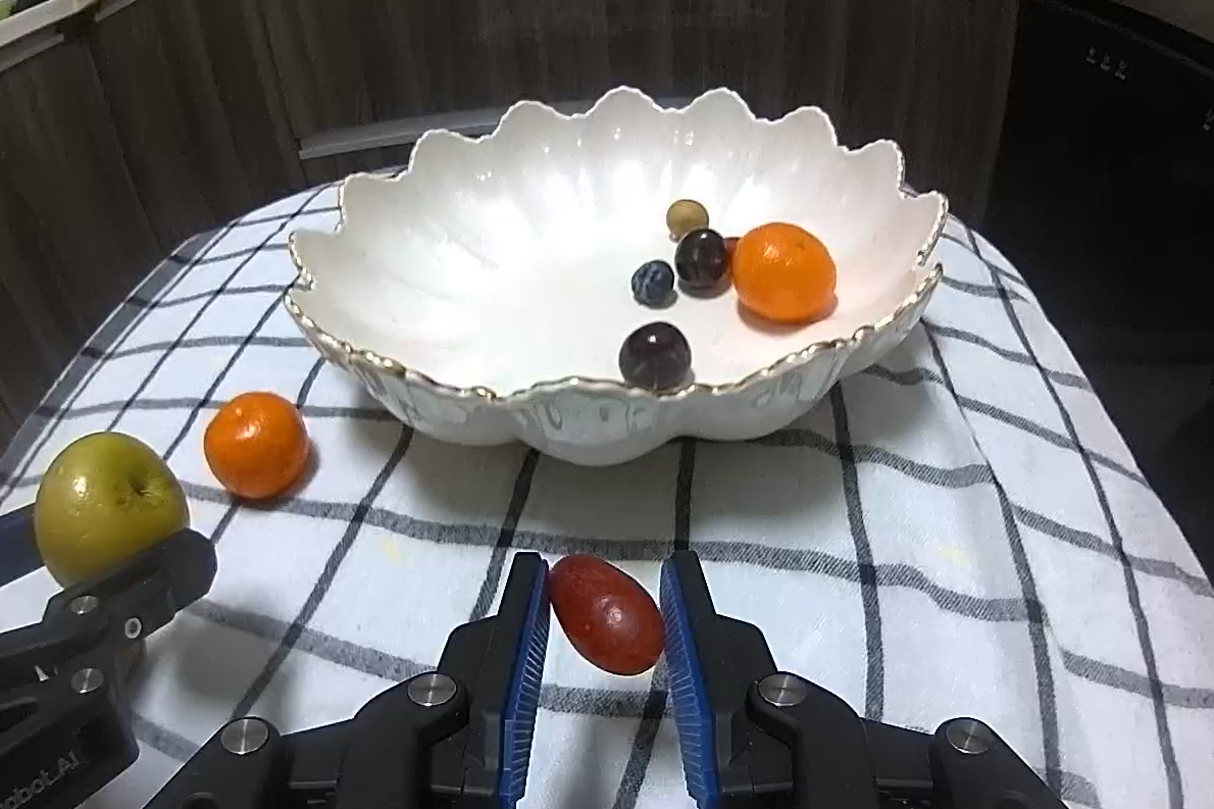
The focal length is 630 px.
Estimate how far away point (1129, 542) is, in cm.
16.4
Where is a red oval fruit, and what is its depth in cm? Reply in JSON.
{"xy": [608, 616], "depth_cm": 11.2}
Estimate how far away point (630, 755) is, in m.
0.149
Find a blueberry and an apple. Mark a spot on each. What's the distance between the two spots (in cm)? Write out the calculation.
Blueberry: pixel (654, 358), depth ≈ 23.4 cm
Apple: pixel (110, 497), depth ≈ 12.0 cm
Offset across the image ≈ 14.6 cm
Depth offset = 23.4 − 12.0 = 11.4 cm
Straight-line distance = √(offset across the image² + depth offset²) = √(14.6² + 11.4²) = 18.5 cm
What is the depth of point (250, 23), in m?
0.656
